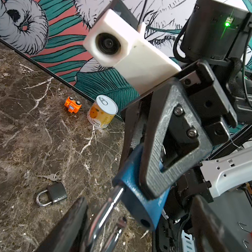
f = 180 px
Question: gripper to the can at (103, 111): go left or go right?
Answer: Left

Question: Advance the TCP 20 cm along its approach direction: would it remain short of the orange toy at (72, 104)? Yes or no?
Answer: Yes

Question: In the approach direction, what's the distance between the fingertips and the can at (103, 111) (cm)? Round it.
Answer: 38 cm

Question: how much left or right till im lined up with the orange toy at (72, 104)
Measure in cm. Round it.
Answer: Left: 18 cm

